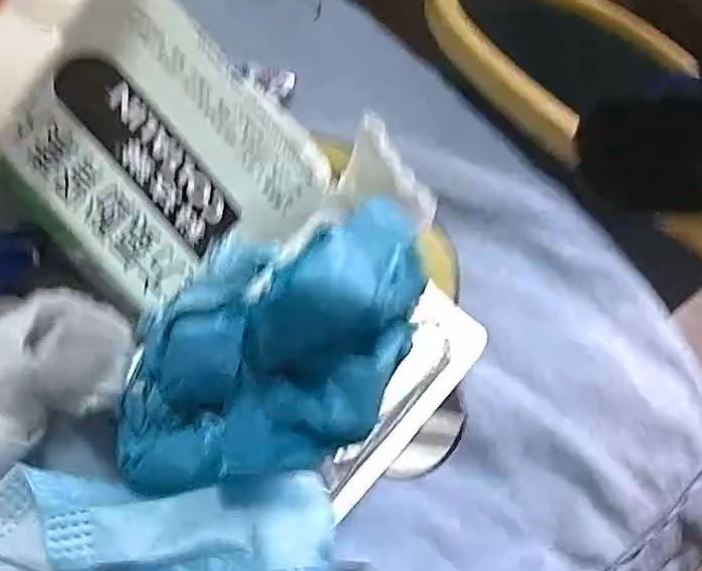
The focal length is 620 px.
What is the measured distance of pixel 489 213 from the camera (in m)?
0.237

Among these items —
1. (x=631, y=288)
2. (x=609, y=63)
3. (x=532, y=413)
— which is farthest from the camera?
(x=609, y=63)

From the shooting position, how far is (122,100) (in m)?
0.147

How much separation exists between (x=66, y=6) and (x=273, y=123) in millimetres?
75

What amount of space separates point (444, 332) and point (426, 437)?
33 mm

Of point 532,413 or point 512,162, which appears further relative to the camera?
point 512,162

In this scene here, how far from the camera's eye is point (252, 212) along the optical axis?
0.173 metres

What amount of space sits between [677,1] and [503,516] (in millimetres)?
466

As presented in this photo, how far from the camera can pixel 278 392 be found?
0.393 feet

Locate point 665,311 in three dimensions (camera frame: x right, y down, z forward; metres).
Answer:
(0.136, 0.003, 0.242)

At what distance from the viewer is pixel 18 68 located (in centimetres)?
11.3

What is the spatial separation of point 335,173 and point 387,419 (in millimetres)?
102

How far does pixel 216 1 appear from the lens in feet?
0.983

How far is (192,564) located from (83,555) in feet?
0.074

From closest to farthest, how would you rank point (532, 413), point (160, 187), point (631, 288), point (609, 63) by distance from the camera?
point (160, 187), point (532, 413), point (631, 288), point (609, 63)

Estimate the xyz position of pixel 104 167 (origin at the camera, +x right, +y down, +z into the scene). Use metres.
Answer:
(-0.059, -0.031, 0.143)

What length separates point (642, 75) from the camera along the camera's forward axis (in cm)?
42.4

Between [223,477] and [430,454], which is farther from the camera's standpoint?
[430,454]

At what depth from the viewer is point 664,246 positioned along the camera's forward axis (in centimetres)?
26.5

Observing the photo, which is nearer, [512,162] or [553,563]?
[553,563]

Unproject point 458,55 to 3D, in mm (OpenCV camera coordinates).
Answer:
(55, -113, 284)

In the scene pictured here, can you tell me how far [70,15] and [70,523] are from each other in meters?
0.112

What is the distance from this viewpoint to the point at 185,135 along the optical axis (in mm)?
160
